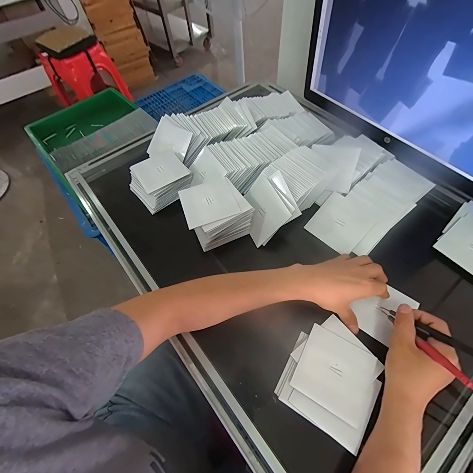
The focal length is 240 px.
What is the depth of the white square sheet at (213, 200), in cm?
41.5
